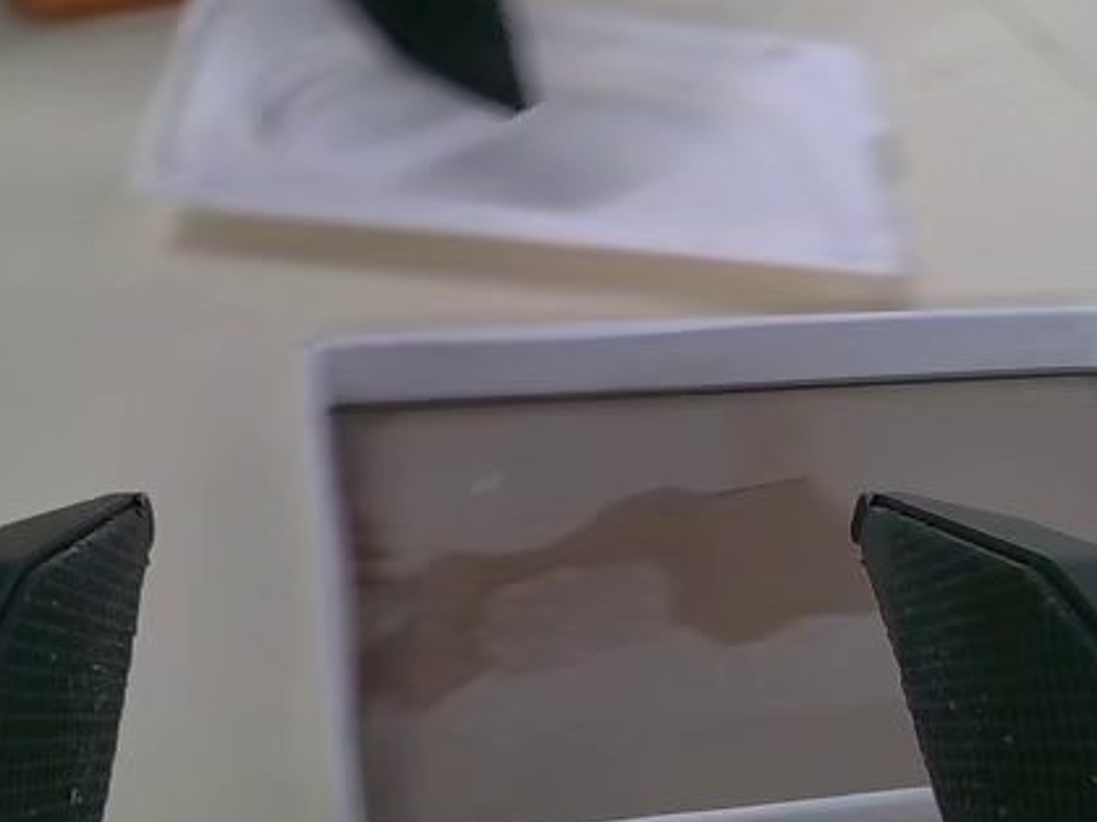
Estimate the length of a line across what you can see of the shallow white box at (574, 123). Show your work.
Physical size ≈ 18.5 cm
Endpoints: (164, 81), (882, 155)
Size in pixels = √((882 − 164)² + (155 − 81)²) = 722 px
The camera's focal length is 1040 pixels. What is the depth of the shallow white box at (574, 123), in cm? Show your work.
Distance = focal length × physical size / size in pixels = 1040 × 18.5 / 722 = 26.6 cm
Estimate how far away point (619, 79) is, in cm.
27.4
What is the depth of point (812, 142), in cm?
26.4
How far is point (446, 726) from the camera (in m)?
0.169
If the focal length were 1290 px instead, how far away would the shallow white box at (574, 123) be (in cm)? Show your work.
Distance = focal length × physical size / size in pixels = 1290 × 18.5 / 722 = 33.1 cm
